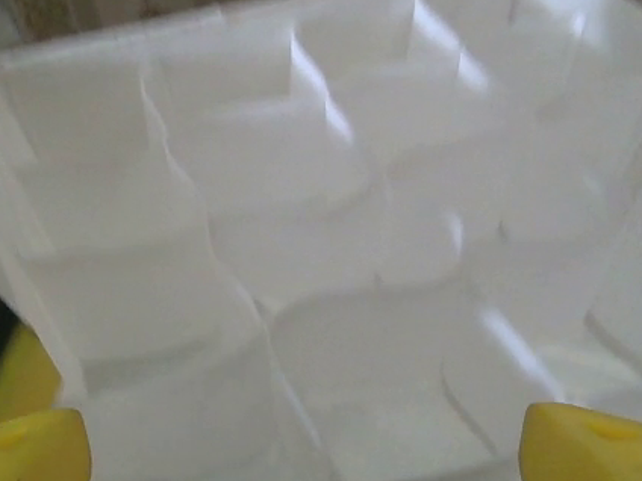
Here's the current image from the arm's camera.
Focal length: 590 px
I want the depth gap: how far behind point <215, 233> is point <315, 52> (centimeters)? Just the number. -> 8.6
Identify the one closer to the camera: point <362, 260> or point <188, 24>. -> point <362, 260>
So how far away from us is point <217, 130> in this picture (centimeters)? Just the number. -> 27.3
What distance separates point <398, 76> from the camera (centimeters)? Just the number. -> 29.9
camera to point <435, 297> distance pls
Use centimeters. Just the number. -> 21.8
I'm wondering how far point <435, 297> is from point <215, 233>. Use centimeters. Just the number. -> 8.9
Can you measure point <217, 130> to point <398, 76> (centimeters)? Just the number. -> 9.8
